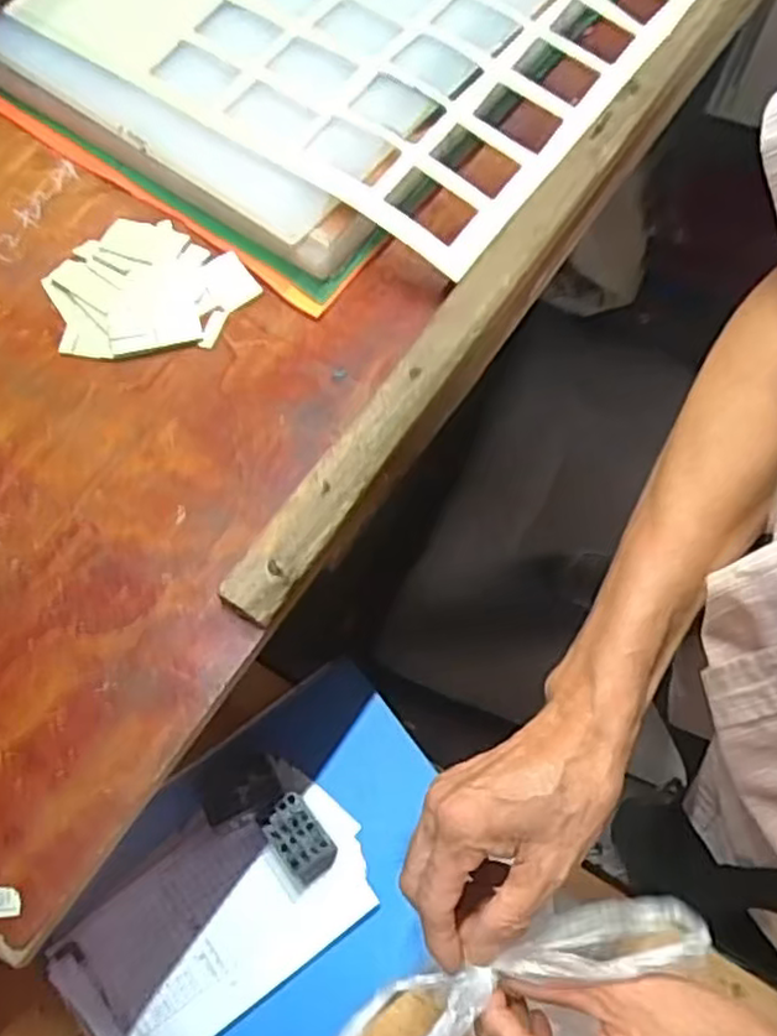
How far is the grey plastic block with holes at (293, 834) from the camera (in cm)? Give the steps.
Opposite edges: (273, 804), (322, 875)
True span ≈ 6.4 cm
Span in pixels = √((322 − 273)² + (875 − 804)²) = 86 px
Focal length ≈ 810 px
Distance from the camera = focal length × true span / span in pixels = 810 × 6.4 / 86 = 60.3 cm
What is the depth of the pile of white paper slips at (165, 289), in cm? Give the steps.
Opposite edges: (51, 304), (255, 279)
True span ≈ 14.0 cm
Span in pixels = √((255 − 51)² + (304 − 279)²) = 206 px
Distance from the camera = focal length × true span / span in pixels = 810 × 14.0 / 206 = 55.0 cm
